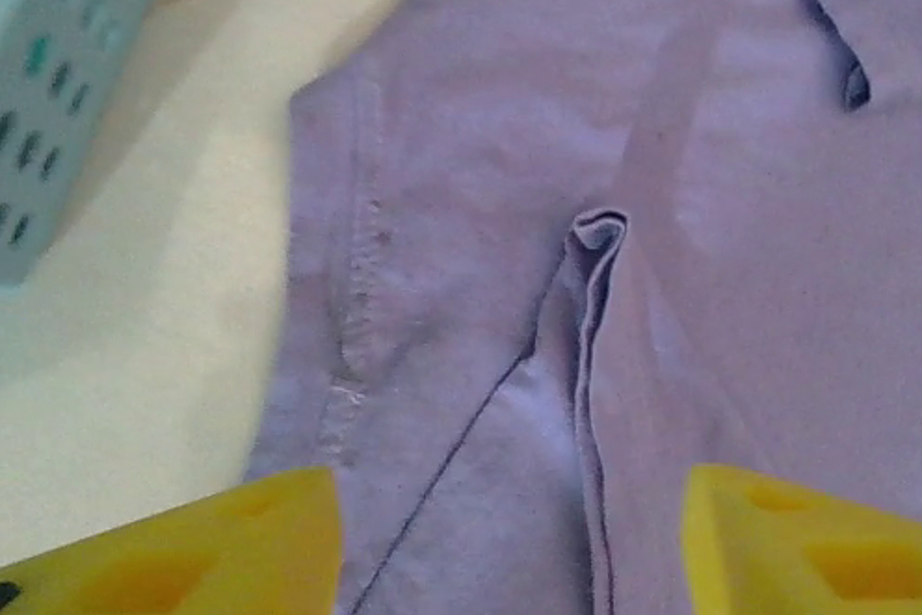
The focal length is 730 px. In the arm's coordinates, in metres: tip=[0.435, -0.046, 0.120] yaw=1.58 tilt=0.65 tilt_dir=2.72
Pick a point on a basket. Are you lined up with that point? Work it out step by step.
Basket: at (4, 121)
Going straight down, the gripper lands at: (395, 419)
Error right in the image ≈ -0.073 m
Error up in the image ≈ 0.057 m
Image right, in the arm's axes = (cos(yaw), sin(yaw)) = (cos(1.58), sin(1.58)) = (-0.009, 1.000)
Image up, in the arm's axes = (-sin(yaw), cos(yaw)) = (-1.000, -0.009)
Move = error right × image right + error up × image up = -0.073 × (-0.009, 1.000) + 0.057 × (-1.000, -0.009) = (-0.056, -0.074) m
Target = tip + move = (0.435, -0.046) + (-0.056, -0.074) = (0.379, -0.120) m
Distance to move = √((-0.056)² + (-0.074)²) = 0.093 m
Lined up (within 0.02 m)? 0.093 ≥ 0.02, so no
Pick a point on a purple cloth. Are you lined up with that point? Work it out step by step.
Purple cloth: at (606, 246)
Going straight down, the gripper lands at: (395, 419)
Error right in the image ≈ 0.059 m
Error up in the image ≈ 0.045 m
Image right, in the arm's axes = (cos(yaw), sin(yaw)) = (cos(1.58), sin(1.58)) = (-0.009, 1.000)
Image up, in the arm's axes = (-sin(yaw), cos(yaw)) = (-1.000, -0.009)
Move = error right × image right + error up × image up = 0.059 × (-0.009, 1.000) + 0.045 × (-1.000, -0.009) = (-0.046, 0.059) m
Target = tip + move = (0.435, -0.046) + (-0.046, 0.059) = (0.389, 0.013) m
Distance to move = √((-0.046)² + 0.059²) = 0.075 m
Lined up (within 0.02 m)? 0.075 ≥ 0.02, so no
